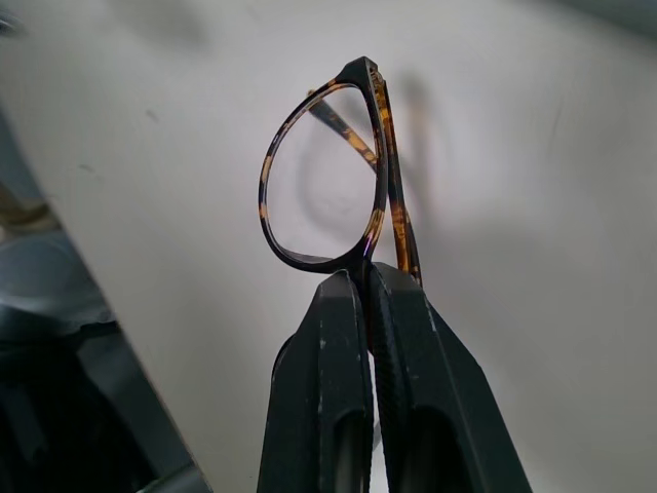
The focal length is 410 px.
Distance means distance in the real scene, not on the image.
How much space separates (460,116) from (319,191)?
5.6 centimetres

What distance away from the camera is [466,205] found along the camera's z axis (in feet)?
0.45

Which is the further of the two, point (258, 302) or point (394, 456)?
point (258, 302)

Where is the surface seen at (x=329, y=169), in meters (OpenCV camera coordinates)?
(0.002, -0.028, 0.151)

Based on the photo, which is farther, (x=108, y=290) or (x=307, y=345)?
(x=108, y=290)

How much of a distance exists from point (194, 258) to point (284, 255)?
0.04 metres

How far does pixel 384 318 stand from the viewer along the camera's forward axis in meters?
0.07

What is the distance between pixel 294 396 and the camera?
2.45 inches

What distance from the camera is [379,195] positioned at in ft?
0.34

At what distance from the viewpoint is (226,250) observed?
159mm

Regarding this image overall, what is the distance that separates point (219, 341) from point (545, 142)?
0.13 meters

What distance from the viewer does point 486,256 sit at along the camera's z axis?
0.427 ft

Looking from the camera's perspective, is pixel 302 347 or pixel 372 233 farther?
pixel 372 233

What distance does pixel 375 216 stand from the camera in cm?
10.4

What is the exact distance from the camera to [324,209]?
150 millimetres

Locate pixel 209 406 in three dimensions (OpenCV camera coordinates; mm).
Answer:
(-41, 59, 148)

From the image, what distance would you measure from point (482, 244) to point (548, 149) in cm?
3.8

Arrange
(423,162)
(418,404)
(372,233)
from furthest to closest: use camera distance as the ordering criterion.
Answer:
(423,162)
(372,233)
(418,404)

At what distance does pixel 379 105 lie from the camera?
0.12 meters

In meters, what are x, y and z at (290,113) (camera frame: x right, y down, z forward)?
(-0.013, -0.052, 0.159)

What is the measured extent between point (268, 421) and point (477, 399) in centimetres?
3.2

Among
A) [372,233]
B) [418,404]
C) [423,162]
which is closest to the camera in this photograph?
[418,404]

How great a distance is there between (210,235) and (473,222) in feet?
0.33
